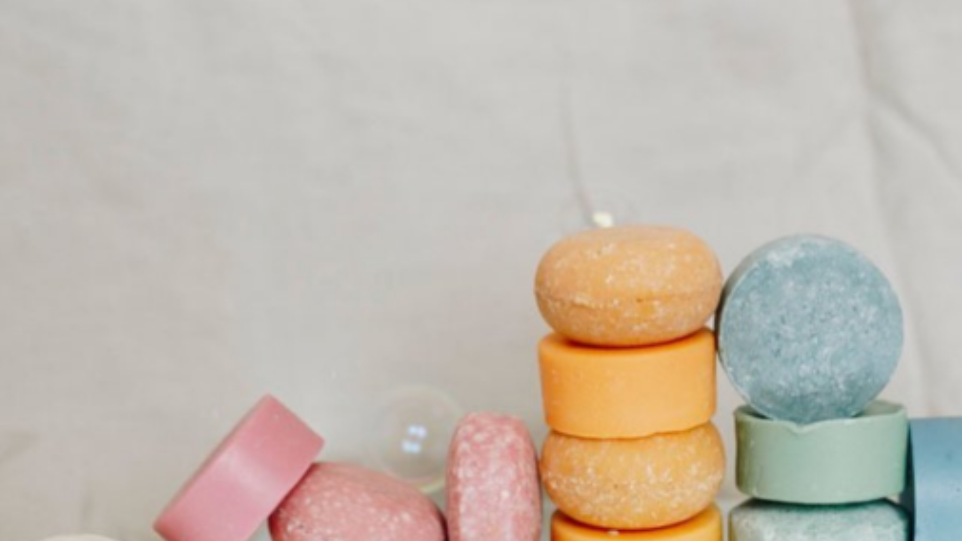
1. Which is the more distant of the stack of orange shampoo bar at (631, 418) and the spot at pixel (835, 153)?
spot at pixel (835, 153)
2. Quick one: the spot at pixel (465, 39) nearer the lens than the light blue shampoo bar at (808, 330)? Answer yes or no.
no
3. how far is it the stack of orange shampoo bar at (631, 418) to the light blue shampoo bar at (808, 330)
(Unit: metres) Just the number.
0.069
